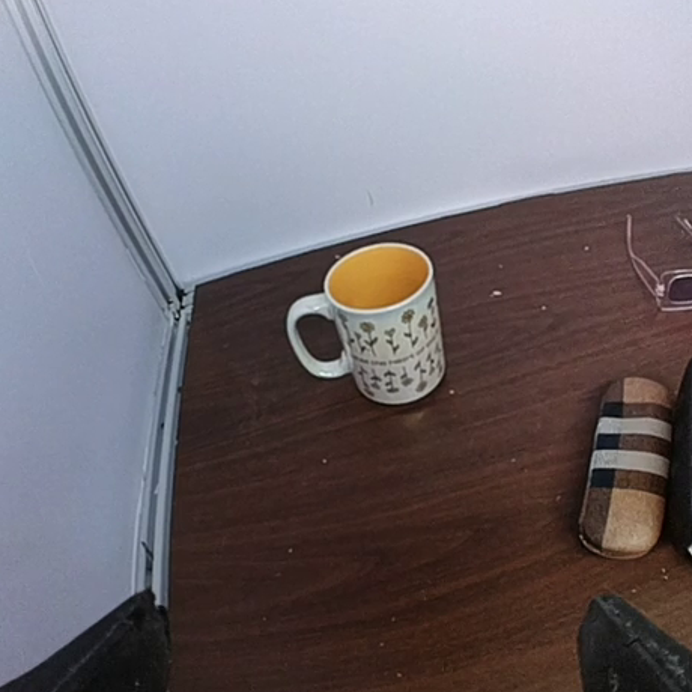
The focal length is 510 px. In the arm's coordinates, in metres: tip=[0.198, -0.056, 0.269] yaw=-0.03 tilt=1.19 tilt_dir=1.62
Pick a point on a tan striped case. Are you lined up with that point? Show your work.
Tan striped case: pixel (622, 512)
Where the gripper would land, going straight down: below the image
Error right in the image ≈ 0.132 m
Error up in the image ≈ 0.119 m
Image right, in the arm's axes = (cos(yaw), sin(yaw)) = (cos(-0.03), sin(-0.03)) = (1.000, -0.030)
Image up, in the arm's axes = (-sin(yaw), cos(yaw)) = (0.030, 1.000)
Move = error right · image right + error up · image up = 0.132 · (1.000, -0.030) + 0.119 · (0.030, 1.000) = (0.136, 0.115) m
New position = tip + move = (0.198, -0.056) + (0.136, 0.115) = (0.334, 0.059) m
Length of the move = √(0.136² + 0.115²) = 0.178 m
Lined up (within 0.02 m)? 0.178 ≥ 0.02, so no
